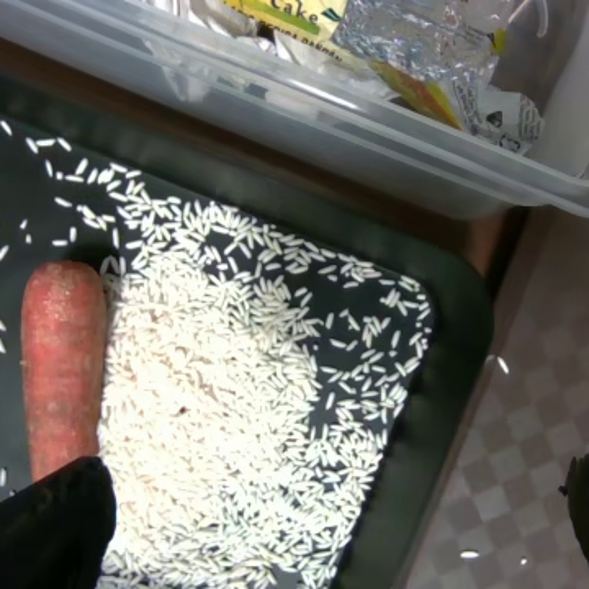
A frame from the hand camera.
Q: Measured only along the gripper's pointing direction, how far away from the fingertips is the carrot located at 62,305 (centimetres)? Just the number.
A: 8.8
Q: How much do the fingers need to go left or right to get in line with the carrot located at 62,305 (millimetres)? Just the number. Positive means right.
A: -92
